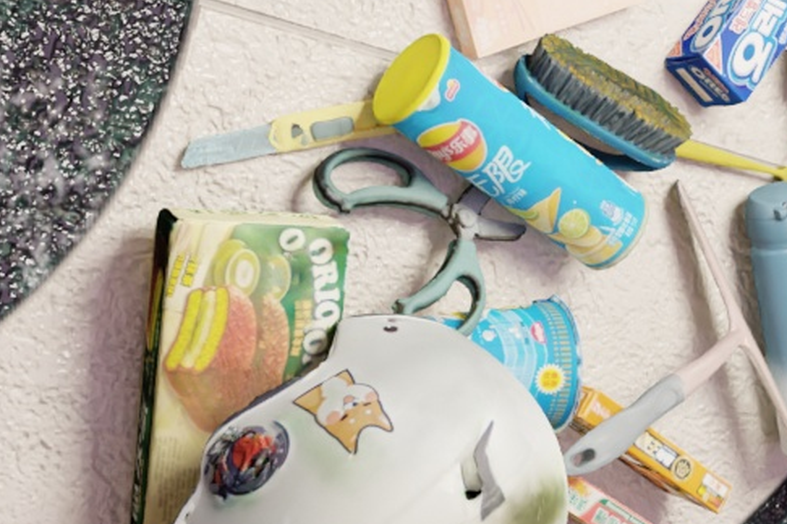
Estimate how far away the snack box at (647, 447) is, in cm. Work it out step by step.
Opposite edges: (577, 403), (724, 501)
Actual span across the view ~ 13.2 cm
Span in pixels = sqrt((724 - 577)**2 + (501 - 403)**2) = 177 px
Focal length ~ 1490 px
Distance from the camera = focal length * actual span / span in pixels = 1490 * 13.2 / 177 = 111.1 cm
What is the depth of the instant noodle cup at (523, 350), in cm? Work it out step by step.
Opposite edges: (484, 313), (575, 412)
Actual span across the view ~ 9.4 cm
Span in pixels = sqrt((575 - 484)**2 + (412 - 313)**2) = 134 px
Distance from the camera = focal length * actual span / span in pixels = 1490 * 9.4 / 134 = 104.5 cm
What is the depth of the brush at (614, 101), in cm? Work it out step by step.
Opposite edges: (519, 58), (675, 154)
Actual span across the view ~ 13.4 cm
Span in pixels = sqrt((675 - 519)**2 + (154 - 58)**2) = 183 px
Distance from the camera = focal length * actual span / span in pixels = 1490 * 13.4 / 183 = 109.1 cm
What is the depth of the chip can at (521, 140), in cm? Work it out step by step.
Opposite edges: (389, 65), (638, 237)
Actual span across the view ~ 21.3 cm
Span in pixels = sqrt((638 - 389)**2 + (237 - 65)**2) = 303 px
Distance from the camera = focal length * actual span / span in pixels = 1490 * 21.3 / 303 = 104.7 cm
